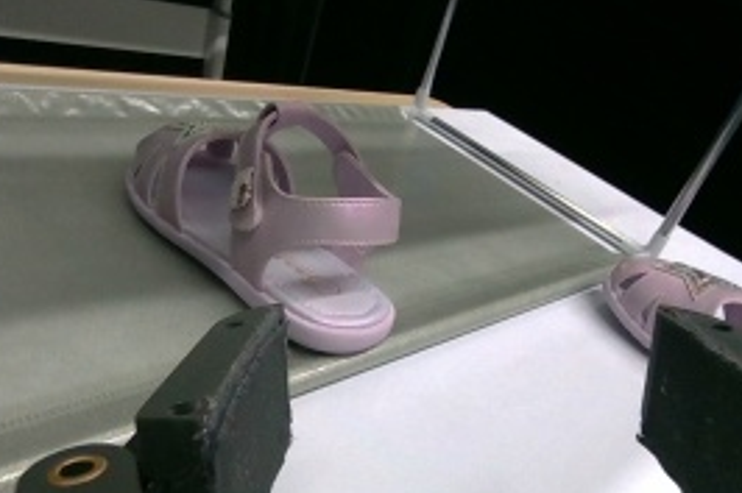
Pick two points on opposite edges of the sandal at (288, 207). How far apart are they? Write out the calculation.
Real size ≈ 8.4 cm
Edges: (227, 283), (345, 138)
Size in pixels = √((345 − 227)² + (283 − 138)²) = 187 px
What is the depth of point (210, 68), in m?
1.839
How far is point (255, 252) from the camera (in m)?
0.236
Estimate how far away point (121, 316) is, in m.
0.231
